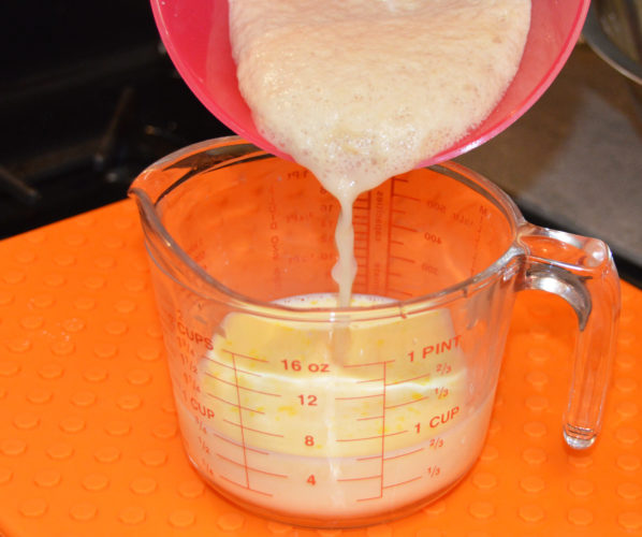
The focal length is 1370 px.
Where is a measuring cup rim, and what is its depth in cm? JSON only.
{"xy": [318, 313], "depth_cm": 43.1}
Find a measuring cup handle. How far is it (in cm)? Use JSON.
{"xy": [592, 309], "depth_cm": 46.5}
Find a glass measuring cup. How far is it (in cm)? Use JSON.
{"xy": [362, 361], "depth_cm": 45.8}
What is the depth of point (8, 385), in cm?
55.1
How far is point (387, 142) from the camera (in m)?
0.46
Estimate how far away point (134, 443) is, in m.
0.53
